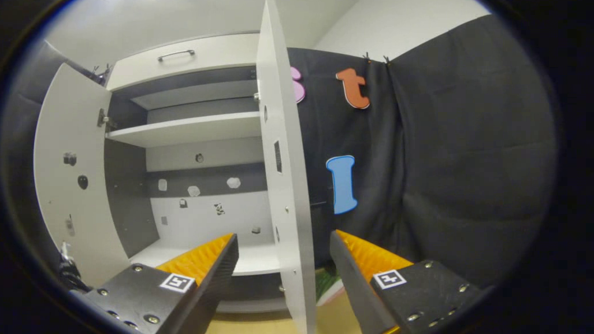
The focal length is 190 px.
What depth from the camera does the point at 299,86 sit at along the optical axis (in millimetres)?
852

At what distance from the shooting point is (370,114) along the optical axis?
3.110ft

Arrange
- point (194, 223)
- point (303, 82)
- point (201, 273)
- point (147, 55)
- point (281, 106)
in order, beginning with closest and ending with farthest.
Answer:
1. point (201, 273)
2. point (281, 106)
3. point (147, 55)
4. point (194, 223)
5. point (303, 82)

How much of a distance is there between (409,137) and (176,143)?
116.2 centimetres

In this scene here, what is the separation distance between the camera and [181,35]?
1.23 m

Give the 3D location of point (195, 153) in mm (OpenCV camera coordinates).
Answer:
(-410, -59, 664)

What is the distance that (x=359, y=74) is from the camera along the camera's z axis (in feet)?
3.15

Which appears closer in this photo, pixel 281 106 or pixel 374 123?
pixel 281 106

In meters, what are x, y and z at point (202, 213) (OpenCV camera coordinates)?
(-0.383, 0.223, 0.670)

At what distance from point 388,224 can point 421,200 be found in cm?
25.1

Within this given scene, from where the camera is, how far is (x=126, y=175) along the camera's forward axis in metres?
0.42

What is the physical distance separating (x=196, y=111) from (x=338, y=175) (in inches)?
28.62

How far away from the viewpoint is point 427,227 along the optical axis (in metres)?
0.79

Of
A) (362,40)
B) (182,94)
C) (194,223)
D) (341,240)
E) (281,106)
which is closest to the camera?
(341,240)

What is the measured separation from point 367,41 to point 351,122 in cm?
102.9

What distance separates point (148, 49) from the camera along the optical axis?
33.7 cm

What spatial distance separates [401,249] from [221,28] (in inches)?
108.00

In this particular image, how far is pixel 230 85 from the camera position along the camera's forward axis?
1.761ft

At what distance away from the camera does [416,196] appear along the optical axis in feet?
2.89

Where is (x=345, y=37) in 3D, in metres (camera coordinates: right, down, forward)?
(0.536, -1.489, 1.418)

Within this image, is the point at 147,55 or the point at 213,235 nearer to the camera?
the point at 147,55

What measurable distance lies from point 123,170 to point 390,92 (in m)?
1.39

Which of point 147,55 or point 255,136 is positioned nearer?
point 147,55
